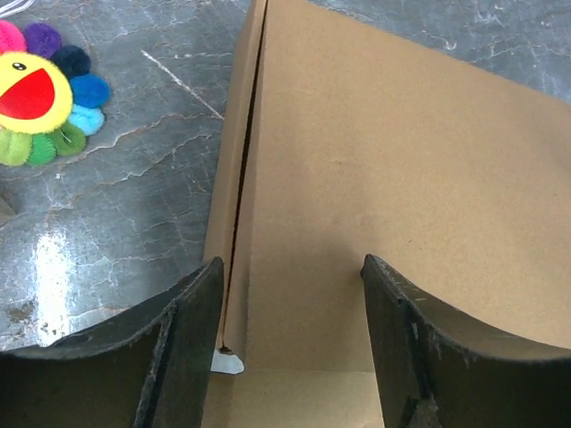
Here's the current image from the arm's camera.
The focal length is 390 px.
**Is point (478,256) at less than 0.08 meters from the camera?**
no

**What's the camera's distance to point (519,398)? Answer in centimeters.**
4.9 centimeters

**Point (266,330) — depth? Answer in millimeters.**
128 millimeters

